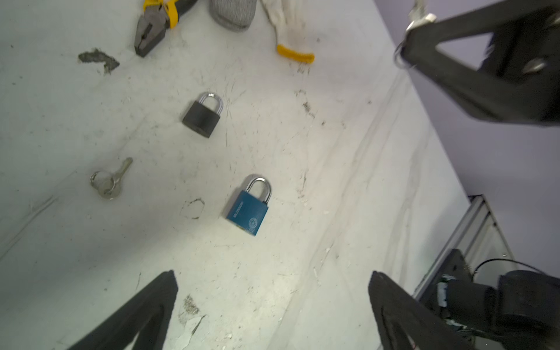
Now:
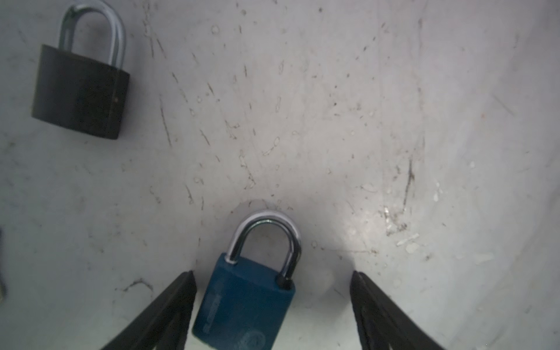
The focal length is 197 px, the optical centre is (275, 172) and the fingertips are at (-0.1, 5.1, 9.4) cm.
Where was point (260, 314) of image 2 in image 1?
[256, 212]
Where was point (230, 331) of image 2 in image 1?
[244, 217]
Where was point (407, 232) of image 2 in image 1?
[303, 198]
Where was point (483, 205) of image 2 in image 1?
[325, 193]
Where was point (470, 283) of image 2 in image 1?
[323, 221]
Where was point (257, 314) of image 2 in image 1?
[255, 212]
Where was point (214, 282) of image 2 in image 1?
[241, 197]
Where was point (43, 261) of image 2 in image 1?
[151, 180]
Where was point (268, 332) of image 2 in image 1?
[258, 219]
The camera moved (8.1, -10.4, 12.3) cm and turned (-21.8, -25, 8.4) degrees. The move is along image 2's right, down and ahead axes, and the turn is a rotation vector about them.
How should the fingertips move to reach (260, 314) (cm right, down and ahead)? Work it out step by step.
Same point in image 1: (256, 212)
Lens distortion: small
With the camera's turn undone = (256, 212) rotated by (21.8, 25, -8.4) degrees = (346, 131)
Parallax in y = 131 − 314 = -183 px
Pixels from centre = 131 − 172 = -41 px
Depth = (focal length × move down − pixels from centre × move ahead) ÷ parallax = (197 × (-10.4) − (-41) × 12.3) ÷ (-183) = (-2048.8 − (-504.3)) ÷ (-183) = -1544.5 ÷ (-183) = 8.4 cm
Right of the camera ≈ -0.6 cm
Down from the camera ≈ 5.7 cm
From the fingertips = (right, down, depth) − fingertips = (-0.6, 5.7, 8.4) − (-0.1, 5.1, 9.4) = (-0.5, 0.6, -1.0) cm
Is that point where the fingertips would close? yes
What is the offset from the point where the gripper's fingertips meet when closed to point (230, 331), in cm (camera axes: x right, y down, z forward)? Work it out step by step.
Same point in image 1: (244, 217)
Lens distortion: small
With the camera's turn undone = (244, 217) rotated by (21.8, 25, -8.4) degrees = (334, 138)
Parallax in y = 138 − 331 = -193 px
Pixels from centre = 138 − 172 = -34 px
Depth = (focal length × move down − pixels from centre × move ahead) ÷ parallax = (197 × (-10.4) − (-34) × 12.3) ÷ (-193) = (-2048.8 − (-418.2)) ÷ (-193) = -1630.6 ÷ (-193) = 8.4 cm
Right of the camera ≈ -1.9 cm
Down from the camera ≈ 6.4 cm
From the fingertips = (right, down, depth) − fingertips = (-1.9, 6.4, 8.4) − (-0.1, 5.1, 9.4) = (-1.8, 1.3, -1.0) cm
Is that point where the fingertips would close? yes
